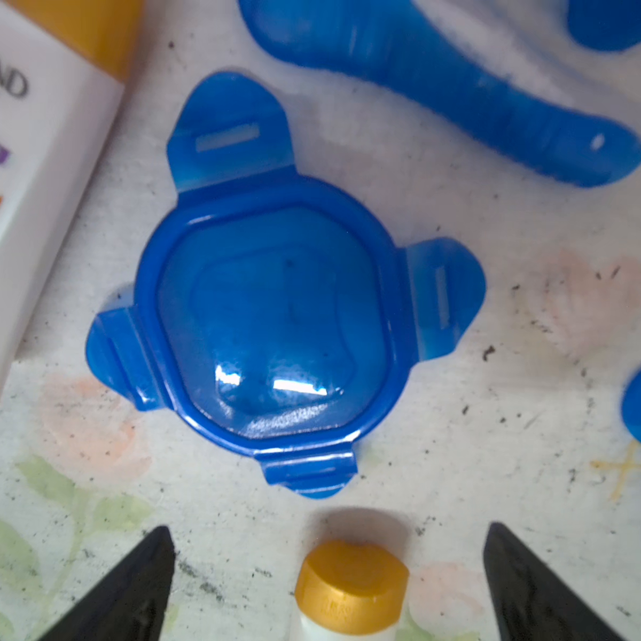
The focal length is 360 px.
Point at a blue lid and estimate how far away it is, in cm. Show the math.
Position in the image: (270, 330)
Edges: (163, 219), (395, 401)
Size in pixels = √((395 - 163)² + (401 - 219)²) = 295 px
Physical size ≈ 8.9 cm
Depth = focal length · physical size / size in pixels = 360 · 8.9 / 295 = 10.9 cm
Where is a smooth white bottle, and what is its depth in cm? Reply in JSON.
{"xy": [14, 76], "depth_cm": 8.0}
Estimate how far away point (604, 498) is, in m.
0.142
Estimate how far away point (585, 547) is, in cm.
15.0
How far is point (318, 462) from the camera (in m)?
0.130
